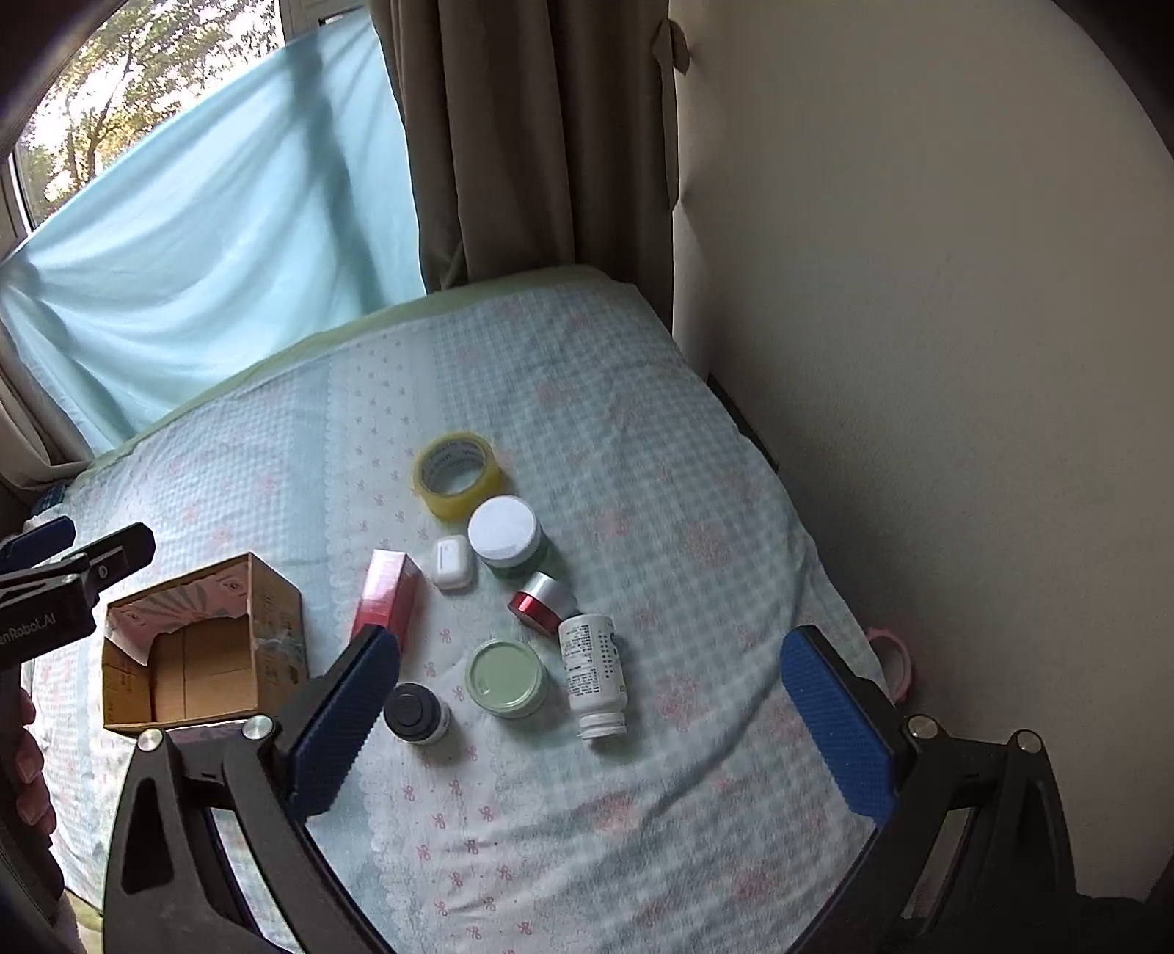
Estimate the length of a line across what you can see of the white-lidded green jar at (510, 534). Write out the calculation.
Actual span ≈ 6.6 cm
Endpoints: (476, 554), (537, 520)
Span in the image = √((537 − 476)² + (554 − 520)²) = 70 px
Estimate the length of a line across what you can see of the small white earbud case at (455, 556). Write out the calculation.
Actual span ≈ 5.9 cm
Endpoints: (454, 591), (456, 535)
Span in the image = √((456 − 454)² + (591 − 535)²) = 56 px
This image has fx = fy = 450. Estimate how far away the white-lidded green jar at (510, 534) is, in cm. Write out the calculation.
Depth = focal length × actual span ÷ span in the image = 450 × 6.6 ÷ 70 = 42.4 cm
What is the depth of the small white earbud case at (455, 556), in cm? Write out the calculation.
Depth = focal length × actual span ÷ span in the image = 450 × 5.9 ÷ 56 = 47.4 cm
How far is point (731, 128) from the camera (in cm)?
47.7
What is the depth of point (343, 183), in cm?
65.7
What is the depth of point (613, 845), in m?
0.298
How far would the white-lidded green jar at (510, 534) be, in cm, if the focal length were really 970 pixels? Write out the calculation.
Depth = focal length × actual span ÷ span in the image = 970 × 6.6 ÷ 70 = 91.5 cm
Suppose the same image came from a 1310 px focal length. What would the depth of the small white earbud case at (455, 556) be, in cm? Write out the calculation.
Depth = focal length × actual span ÷ span in the image = 1310 × 5.9 ÷ 56 = 138.0 cm
